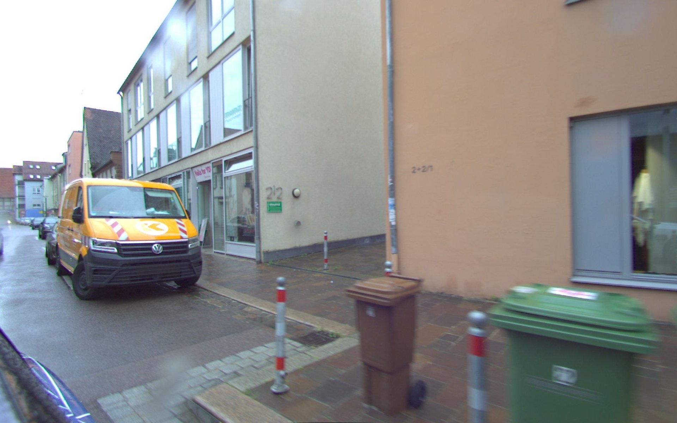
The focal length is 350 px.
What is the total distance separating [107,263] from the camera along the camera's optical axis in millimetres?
5919

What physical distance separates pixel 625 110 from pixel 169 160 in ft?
54.9

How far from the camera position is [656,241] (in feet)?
16.6

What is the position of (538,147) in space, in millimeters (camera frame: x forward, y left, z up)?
(5115, -2991, 885)

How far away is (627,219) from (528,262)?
131 centimetres

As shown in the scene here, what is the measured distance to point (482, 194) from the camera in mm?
5648

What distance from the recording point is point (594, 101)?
4770mm

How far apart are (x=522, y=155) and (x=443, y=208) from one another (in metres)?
1.43

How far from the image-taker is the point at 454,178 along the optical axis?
19.4 ft

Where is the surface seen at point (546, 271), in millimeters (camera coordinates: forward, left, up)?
(5106, -3089, -861)

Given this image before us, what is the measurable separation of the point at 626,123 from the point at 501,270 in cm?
251

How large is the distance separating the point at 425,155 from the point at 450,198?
0.87 metres

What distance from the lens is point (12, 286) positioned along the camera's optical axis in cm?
770

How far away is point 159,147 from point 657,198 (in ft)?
61.8

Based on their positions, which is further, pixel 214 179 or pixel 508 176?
pixel 214 179

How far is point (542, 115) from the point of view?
5.12 metres

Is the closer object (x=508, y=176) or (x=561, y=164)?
(x=561, y=164)

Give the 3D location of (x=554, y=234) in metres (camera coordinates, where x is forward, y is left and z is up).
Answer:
(5.03, -3.17, -0.34)

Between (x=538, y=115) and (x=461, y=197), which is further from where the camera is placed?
(x=461, y=197)

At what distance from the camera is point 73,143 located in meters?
44.3

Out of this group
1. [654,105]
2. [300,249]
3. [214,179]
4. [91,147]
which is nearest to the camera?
[654,105]

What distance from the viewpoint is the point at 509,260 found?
5389mm

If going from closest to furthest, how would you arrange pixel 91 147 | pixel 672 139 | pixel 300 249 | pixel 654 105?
pixel 654 105, pixel 672 139, pixel 300 249, pixel 91 147
